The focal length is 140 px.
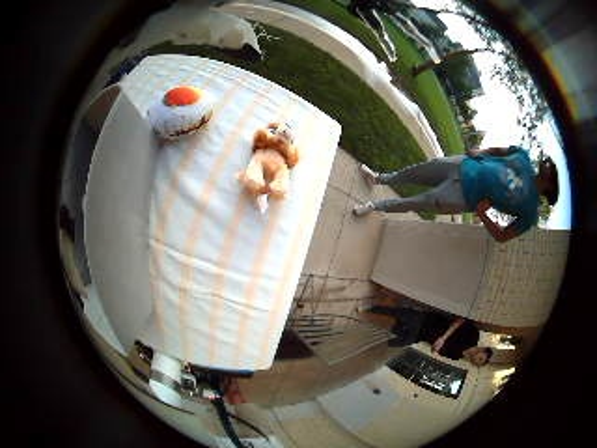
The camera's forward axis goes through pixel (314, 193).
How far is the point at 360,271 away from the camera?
1436 mm

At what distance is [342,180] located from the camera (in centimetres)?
132.3

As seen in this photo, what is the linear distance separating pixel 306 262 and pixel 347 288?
2.108ft

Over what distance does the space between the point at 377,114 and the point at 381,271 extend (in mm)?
2055

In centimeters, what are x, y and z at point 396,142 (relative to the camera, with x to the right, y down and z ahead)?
(131.4, -96.8, 179.4)

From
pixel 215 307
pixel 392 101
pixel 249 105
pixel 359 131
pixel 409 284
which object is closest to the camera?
pixel 215 307

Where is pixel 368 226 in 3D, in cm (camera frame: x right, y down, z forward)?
(65.3, 22.8, 148.7)

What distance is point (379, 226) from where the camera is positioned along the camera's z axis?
5.203ft

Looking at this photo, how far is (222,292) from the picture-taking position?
211 mm

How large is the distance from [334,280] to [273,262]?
4.012 ft

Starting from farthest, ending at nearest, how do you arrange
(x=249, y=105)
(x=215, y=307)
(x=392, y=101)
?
(x=392, y=101)
(x=249, y=105)
(x=215, y=307)

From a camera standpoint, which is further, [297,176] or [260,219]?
[297,176]

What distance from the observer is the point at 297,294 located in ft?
3.527

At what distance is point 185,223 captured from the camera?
0.615 ft

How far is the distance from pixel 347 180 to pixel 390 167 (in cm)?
83.9

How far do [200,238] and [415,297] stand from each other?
1665 millimetres

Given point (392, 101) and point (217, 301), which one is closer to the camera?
point (217, 301)

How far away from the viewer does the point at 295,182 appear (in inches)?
11.32

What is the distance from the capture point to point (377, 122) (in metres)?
1.598

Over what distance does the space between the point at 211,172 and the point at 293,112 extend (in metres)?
0.221

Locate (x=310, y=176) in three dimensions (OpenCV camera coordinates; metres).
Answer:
(0.001, -0.066, 0.304)

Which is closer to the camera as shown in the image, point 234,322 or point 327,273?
point 234,322

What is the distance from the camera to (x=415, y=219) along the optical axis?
209.2cm
